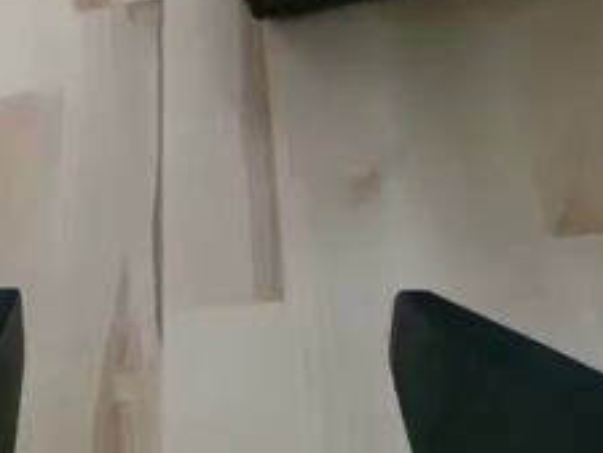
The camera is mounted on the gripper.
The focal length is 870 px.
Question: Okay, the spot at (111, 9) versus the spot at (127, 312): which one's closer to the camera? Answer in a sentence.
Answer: Pretty sure it's the spot at (127, 312).

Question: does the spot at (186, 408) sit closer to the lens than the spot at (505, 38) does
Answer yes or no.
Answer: Yes.

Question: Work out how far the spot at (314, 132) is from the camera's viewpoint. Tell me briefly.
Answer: 0.334 meters from the camera.

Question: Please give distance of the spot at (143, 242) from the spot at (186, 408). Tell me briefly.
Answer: ~0.066 meters

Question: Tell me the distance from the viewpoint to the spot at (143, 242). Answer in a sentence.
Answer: I'd say 0.317 meters.

